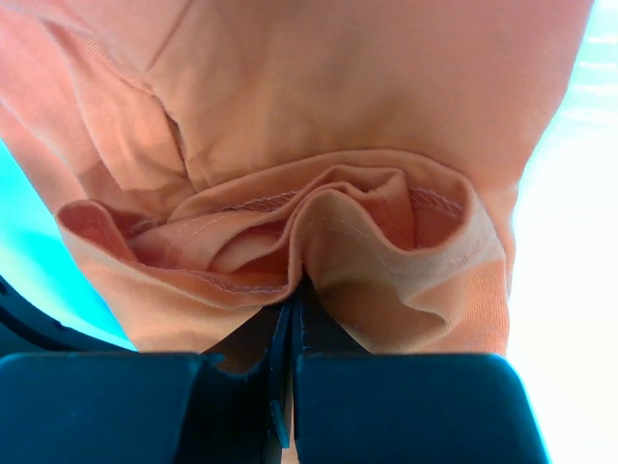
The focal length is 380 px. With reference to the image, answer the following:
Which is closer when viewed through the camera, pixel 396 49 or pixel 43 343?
pixel 396 49

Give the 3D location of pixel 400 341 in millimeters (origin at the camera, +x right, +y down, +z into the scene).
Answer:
(30, 36, 129)

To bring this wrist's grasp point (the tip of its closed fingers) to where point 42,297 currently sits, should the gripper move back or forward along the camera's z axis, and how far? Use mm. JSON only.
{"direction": "forward", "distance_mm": 29}

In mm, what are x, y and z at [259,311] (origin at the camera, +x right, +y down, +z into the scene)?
(-14, 21, 106)

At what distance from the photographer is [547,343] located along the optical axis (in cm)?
13.3

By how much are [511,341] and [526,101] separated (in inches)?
3.41

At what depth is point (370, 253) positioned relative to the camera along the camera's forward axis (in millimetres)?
120

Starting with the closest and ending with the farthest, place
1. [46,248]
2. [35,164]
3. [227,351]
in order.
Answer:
[227,351]
[35,164]
[46,248]

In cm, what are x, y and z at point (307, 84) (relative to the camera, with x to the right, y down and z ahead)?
(-0.1, -4.3, 10.9)

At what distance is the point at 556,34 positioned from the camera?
8.6 cm

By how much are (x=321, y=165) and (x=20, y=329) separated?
14.9cm

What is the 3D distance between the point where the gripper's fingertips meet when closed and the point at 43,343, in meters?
0.120

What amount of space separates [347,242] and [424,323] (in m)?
0.038

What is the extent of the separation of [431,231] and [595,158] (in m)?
0.046

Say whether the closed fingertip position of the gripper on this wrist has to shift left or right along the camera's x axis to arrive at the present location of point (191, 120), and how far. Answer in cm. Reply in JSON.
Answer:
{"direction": "left", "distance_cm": 3.3}

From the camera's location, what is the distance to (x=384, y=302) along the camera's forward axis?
129mm

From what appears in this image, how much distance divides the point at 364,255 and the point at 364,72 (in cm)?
5.4

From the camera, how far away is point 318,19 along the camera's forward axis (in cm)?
9.9

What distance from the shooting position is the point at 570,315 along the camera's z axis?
0.407 ft

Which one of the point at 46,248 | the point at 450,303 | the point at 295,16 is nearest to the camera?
the point at 295,16

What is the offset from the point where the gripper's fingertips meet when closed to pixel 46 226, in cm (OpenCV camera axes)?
(-10.7, -2.3, 1.1)

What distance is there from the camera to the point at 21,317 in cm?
16.8

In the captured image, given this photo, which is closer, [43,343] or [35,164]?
[35,164]

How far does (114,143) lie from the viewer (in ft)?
0.437

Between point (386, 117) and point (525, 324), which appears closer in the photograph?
point (386, 117)

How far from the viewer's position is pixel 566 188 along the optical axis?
0.102 m
